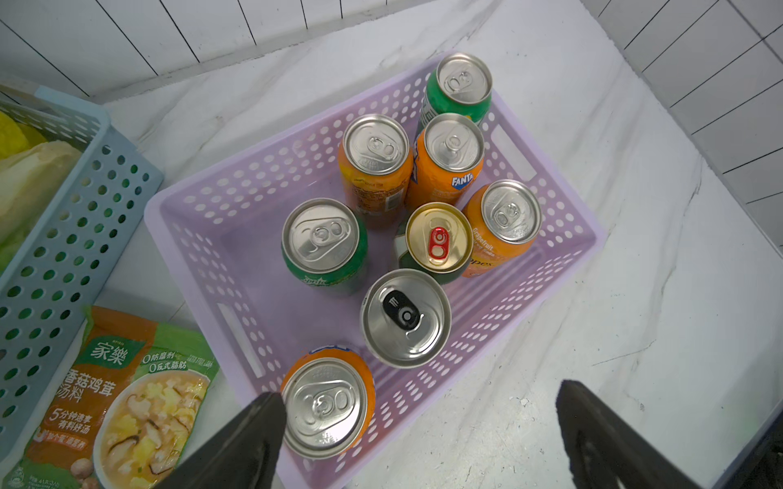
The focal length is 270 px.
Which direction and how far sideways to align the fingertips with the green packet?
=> 25.1 centimetres to the left
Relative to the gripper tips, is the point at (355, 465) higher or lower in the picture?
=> lower
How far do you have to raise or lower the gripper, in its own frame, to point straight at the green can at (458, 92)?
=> 9.1 centimetres up
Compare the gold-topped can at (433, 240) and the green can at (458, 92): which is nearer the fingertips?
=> the gold-topped can
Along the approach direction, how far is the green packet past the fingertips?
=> 7.7 centimetres
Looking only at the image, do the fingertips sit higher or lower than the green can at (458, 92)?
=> lower
